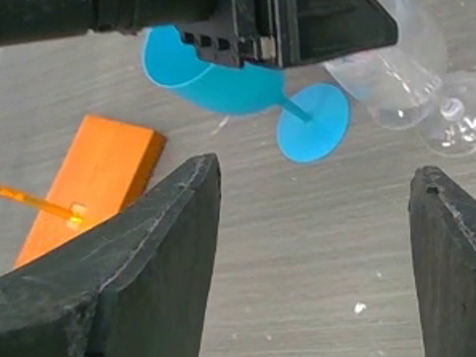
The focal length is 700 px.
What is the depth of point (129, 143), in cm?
69.9
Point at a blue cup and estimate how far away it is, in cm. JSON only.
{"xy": [233, 92], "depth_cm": 48.7}
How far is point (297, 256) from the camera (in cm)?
56.0
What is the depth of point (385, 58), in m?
0.44
